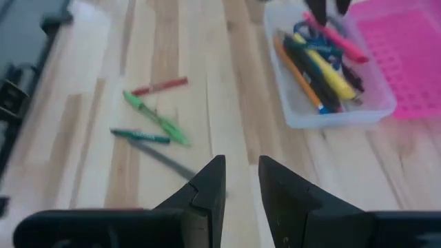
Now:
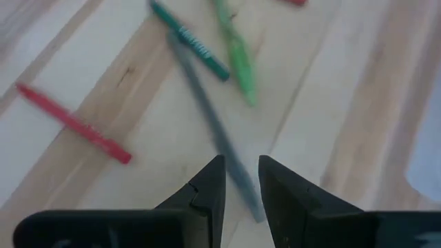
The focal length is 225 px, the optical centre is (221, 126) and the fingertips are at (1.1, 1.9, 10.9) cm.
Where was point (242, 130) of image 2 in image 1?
[191, 160]
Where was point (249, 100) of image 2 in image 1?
[186, 144]
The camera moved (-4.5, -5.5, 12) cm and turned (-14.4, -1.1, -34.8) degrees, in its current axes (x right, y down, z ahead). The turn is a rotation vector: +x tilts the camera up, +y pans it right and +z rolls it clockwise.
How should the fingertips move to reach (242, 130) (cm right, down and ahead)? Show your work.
Match in image 1: (191, 160)
Lens distortion: small
Without the rotation = (191, 160) rotated by (14.4, 1.1, 34.8) degrees = (198, 85)
Shift in y = 85 - 130 = -45 px
Pixels from centre = 85 - 126 = -41 px
Depth = (focal length * move down - pixels from centre * move ahead) / shift = (225 * (-5.5) - (-41) * 12) / (-45) = (-1237.5 - (-492)) / (-45) = -745.5 / (-45) = 16.6 cm
Right of the camera = (x - centre x) * depth / focal length = (242 - 221) * 16.6 / 225 = 1.5 cm
Down from the camera = (y - centre y) * depth / focal length = (130 - 126) * 16.6 / 225 = 0.3 cm
Offset = (right, down, depth) - fingertips = (1.5, 0.3, 16.6) - (1.1, 1.9, 10.9) = (0.4, -1.6, 5.7) cm
Between the fingers? no
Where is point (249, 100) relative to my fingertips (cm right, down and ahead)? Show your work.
Match in image 1: (186, 144)
Lens distortion: small
Without the rotation = (186, 144) rotated by (14.4, 1.1, 34.8) degrees = (202, 68)
Shift in x = 202 - 249 = -47 px
Pixels from centre = 202 - 221 = -19 px
Depth = (focal length * move right - pixels from centre * move ahead) / shift = (225 * (-4.5) - (-19) * 12) / (-47) = (-1012.5 - (-228)) / (-47) = -784.5 / (-47) = 16.7 cm
Right of the camera = (x - centre x) * depth / focal length = (249 - 221) * 16.7 / 225 = 2.1 cm
Down from the camera = (y - centre y) * depth / focal length = (100 - 126) * 16.7 / 225 = -1.9 cm
Offset = (right, down, depth) - fingertips = (2.1, -1.9, 16.7) - (1.1, 1.9, 10.9) = (1.0, -3.8, 5.8) cm
Between the fingers? no
